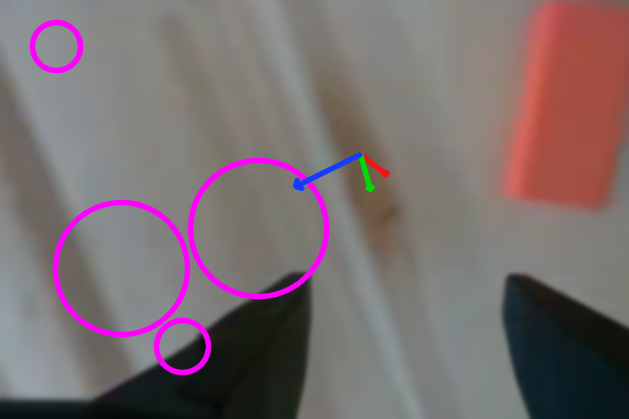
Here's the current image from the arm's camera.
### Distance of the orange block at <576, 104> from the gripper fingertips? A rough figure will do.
About 89 millimetres.

